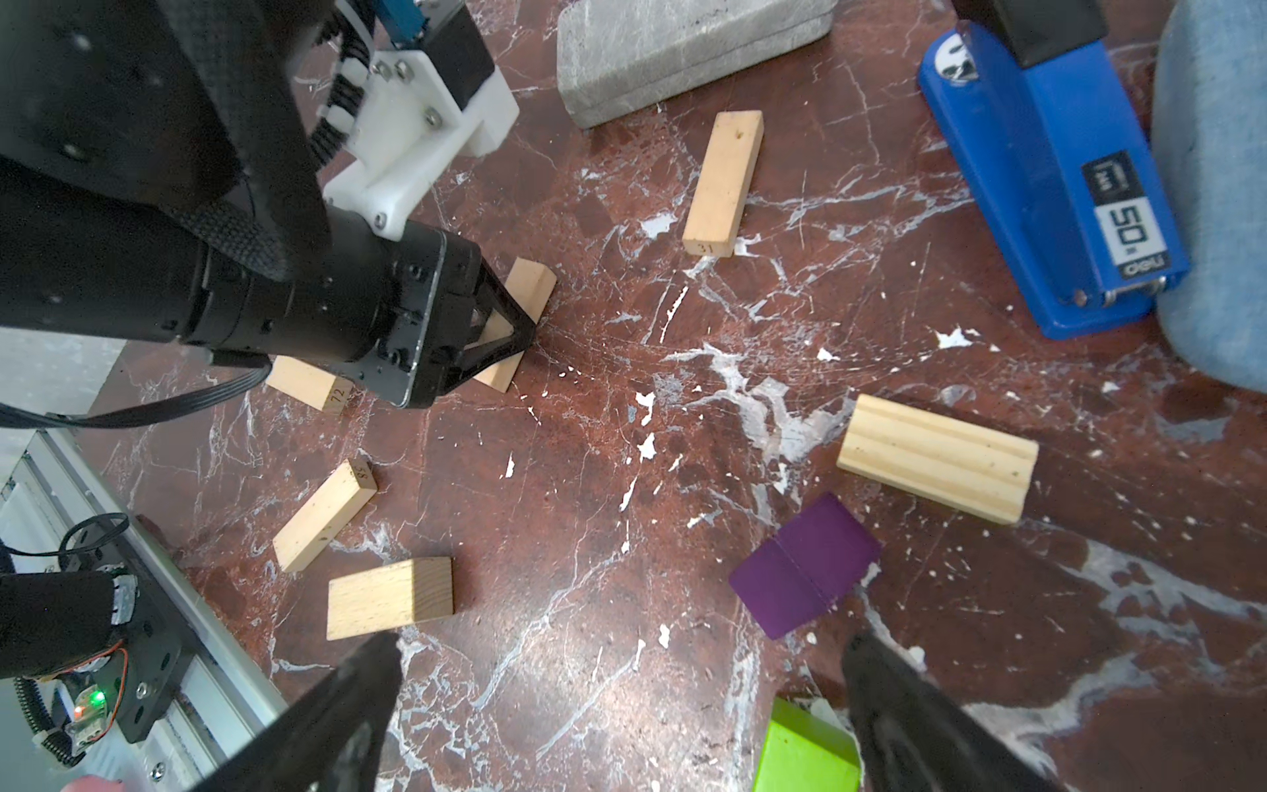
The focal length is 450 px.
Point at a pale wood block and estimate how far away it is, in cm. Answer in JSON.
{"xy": [719, 199], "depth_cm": 23.6}
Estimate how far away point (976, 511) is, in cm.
16.5
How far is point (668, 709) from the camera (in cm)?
19.6
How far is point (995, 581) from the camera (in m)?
0.167
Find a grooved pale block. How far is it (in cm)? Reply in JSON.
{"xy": [297, 377], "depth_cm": 32.9}
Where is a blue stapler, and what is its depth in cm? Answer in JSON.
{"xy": [1018, 80], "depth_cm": 16.6}
